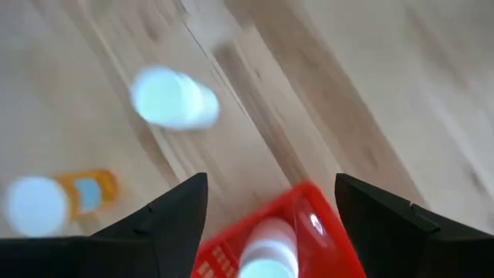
left-right and up-down from the tool axis to the small pill bottle at (49,201) (cm; positive means right and down) = -16.0, 5.2
camera-to-small pill bottle at (49,201) distance (cm) = 18.4
